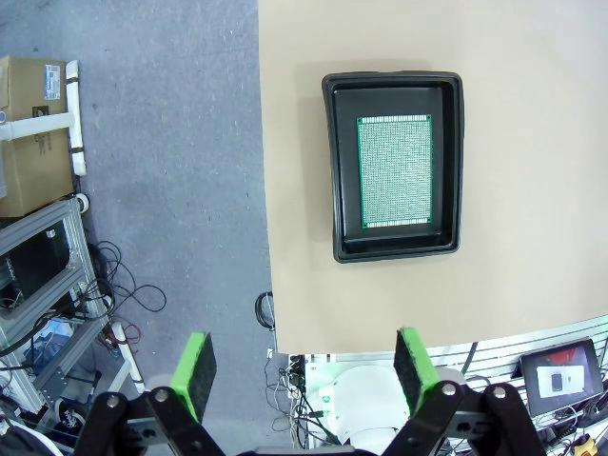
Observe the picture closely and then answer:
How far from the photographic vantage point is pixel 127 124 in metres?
1.169

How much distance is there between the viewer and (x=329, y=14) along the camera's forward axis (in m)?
0.300

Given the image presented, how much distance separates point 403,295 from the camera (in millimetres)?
408

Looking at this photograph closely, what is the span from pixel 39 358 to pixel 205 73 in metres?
1.526

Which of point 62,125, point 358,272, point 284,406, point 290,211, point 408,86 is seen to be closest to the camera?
point 408,86

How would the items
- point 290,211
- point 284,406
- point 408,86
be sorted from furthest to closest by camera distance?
point 284,406 → point 290,211 → point 408,86

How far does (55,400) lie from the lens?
87.5cm

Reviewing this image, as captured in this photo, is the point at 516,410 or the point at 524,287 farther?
the point at 524,287

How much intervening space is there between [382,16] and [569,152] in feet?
0.947

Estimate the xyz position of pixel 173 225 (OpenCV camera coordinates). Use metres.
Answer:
(-0.526, -0.012, 1.315)

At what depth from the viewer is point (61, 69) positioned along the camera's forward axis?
40.65 inches

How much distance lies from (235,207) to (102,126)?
652 mm

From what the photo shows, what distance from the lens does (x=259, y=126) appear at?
1175 mm

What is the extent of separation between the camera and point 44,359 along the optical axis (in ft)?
4.129

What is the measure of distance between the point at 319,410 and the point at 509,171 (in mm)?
559

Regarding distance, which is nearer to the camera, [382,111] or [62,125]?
[382,111]

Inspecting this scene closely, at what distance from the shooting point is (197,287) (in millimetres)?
1415

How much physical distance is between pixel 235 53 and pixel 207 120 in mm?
261

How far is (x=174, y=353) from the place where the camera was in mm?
1561

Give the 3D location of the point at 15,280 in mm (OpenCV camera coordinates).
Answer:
(-1296, 231, 1131)

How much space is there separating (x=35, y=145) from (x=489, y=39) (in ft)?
4.544

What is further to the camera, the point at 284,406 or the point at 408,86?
the point at 284,406

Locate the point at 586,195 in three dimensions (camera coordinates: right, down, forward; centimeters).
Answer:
(38.9, -4.6, 35.4)
